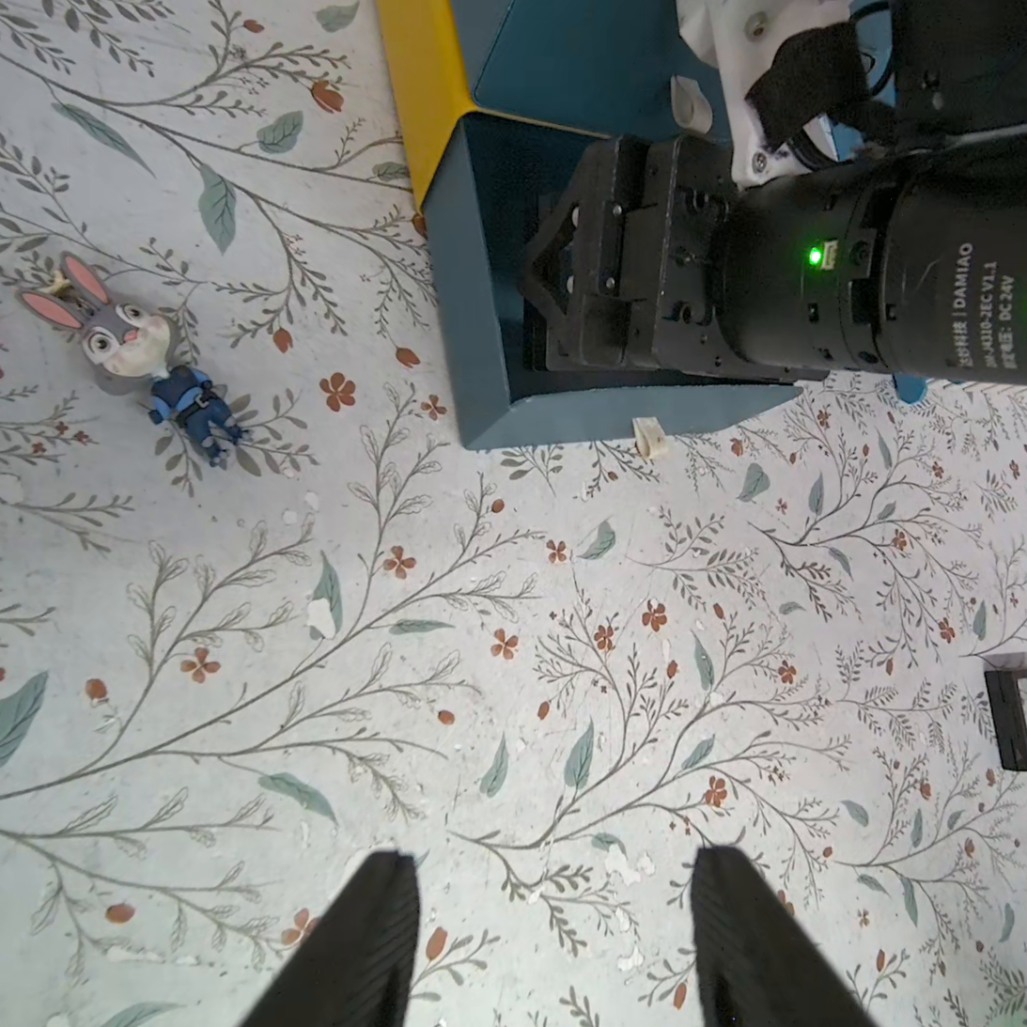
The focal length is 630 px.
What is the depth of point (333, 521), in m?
0.274
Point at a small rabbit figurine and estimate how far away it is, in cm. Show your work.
Pixel: (122, 335)
Endpoints: (122, 377), (169, 326)
Span in the image = sqrt((169 - 122)**2 + (377 - 326)**2) = 69 px
True span ~ 2.4 cm
Distance = focal length * true span / span in the image = 630 * 2.4 / 69 = 21.9 cm
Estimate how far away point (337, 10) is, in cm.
32.8
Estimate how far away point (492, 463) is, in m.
0.317
